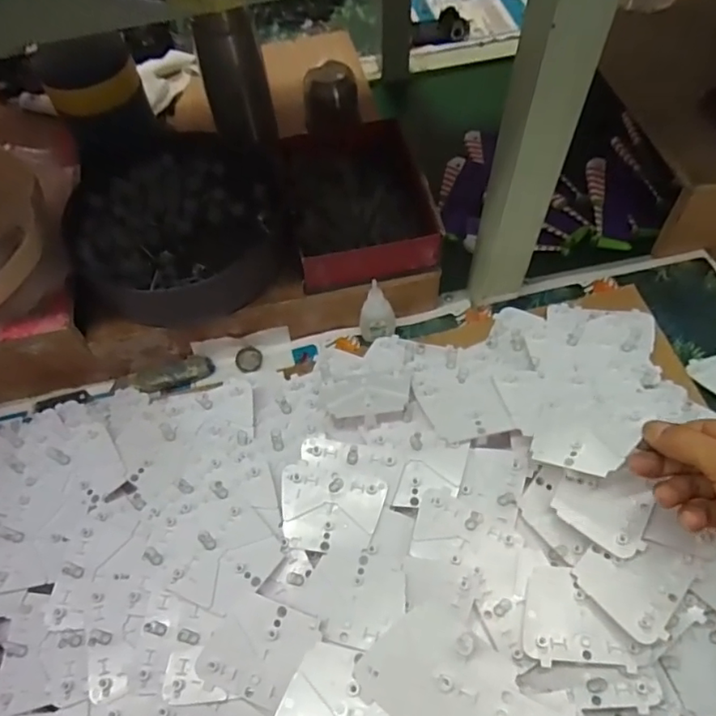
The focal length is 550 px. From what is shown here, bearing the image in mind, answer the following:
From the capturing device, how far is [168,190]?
585 millimetres

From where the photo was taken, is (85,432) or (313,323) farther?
(313,323)

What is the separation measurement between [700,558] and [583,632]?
0.330 ft

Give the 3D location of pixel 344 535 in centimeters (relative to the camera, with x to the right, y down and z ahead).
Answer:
(-1.0, 14.0, 41.7)

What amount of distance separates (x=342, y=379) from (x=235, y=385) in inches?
3.83

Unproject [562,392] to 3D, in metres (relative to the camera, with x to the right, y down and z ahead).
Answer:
(0.170, 0.031, 0.460)

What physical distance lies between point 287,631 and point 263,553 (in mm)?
60

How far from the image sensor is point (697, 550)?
0.39m

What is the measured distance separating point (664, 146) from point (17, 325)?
2.133ft

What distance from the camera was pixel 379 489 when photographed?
0.43 metres

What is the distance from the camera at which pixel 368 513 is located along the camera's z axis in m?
0.42

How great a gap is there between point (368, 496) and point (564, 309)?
28.1cm

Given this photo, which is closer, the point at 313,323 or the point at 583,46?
the point at 583,46

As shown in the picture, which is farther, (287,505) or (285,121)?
(285,121)

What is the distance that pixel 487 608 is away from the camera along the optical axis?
1.262 feet

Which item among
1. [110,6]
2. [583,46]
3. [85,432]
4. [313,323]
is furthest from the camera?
[313,323]

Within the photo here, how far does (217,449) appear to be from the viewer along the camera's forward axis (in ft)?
1.51

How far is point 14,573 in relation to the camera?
40.4cm

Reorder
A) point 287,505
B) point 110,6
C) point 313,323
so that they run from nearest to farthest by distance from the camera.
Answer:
point 110,6, point 287,505, point 313,323

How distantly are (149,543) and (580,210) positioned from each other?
0.57 meters

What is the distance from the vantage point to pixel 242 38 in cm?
55.6

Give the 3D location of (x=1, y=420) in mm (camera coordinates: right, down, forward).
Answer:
(-352, 64, 533)

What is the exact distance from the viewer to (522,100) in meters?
0.40
